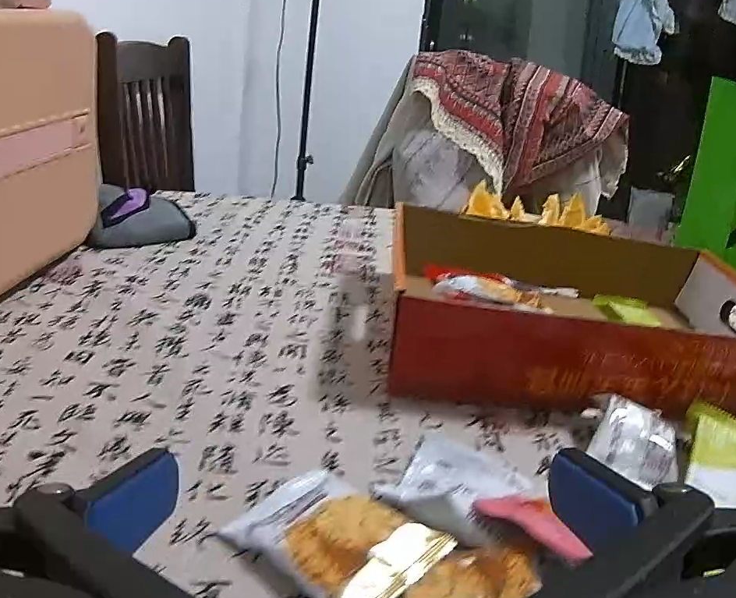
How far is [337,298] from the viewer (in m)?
0.499

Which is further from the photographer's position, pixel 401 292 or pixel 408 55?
pixel 408 55

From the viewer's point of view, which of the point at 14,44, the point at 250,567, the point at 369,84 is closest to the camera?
the point at 250,567

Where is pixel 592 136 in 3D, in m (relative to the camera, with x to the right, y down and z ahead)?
(0.513, -0.373, 1.228)

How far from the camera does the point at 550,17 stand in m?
1.952

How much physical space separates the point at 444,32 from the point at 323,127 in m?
0.594

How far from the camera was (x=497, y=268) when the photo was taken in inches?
22.00

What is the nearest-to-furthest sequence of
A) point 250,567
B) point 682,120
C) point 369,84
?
1. point 250,567
2. point 369,84
3. point 682,120

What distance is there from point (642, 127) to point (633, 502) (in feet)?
11.784

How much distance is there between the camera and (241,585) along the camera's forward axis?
21.5 cm

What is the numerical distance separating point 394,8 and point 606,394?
179.6 cm

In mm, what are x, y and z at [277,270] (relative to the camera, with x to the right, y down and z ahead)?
(-85, -27, 548)

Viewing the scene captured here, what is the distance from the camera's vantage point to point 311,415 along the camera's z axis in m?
0.335

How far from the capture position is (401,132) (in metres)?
1.305

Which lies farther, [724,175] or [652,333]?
[724,175]

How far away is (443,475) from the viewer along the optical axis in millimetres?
282

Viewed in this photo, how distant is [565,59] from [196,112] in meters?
1.412

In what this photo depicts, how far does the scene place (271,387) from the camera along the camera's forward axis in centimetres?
35.9

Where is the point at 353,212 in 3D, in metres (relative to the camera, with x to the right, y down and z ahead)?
(-0.019, -0.114, 0.763)

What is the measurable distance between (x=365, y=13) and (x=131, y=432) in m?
1.794

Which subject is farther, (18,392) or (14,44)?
(14,44)

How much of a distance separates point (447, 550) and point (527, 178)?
3.747ft

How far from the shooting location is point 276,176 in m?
1.914
